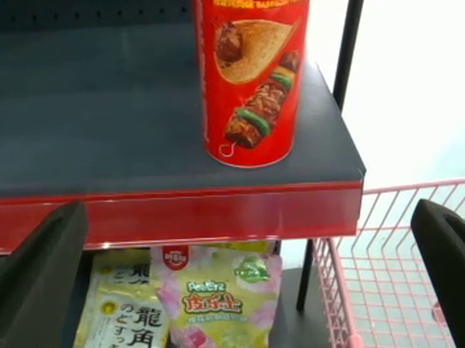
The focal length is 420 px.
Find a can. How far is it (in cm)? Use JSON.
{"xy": [249, 26], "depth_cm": 22.6}
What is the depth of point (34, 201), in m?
0.284
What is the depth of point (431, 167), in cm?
180.4
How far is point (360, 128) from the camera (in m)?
1.970
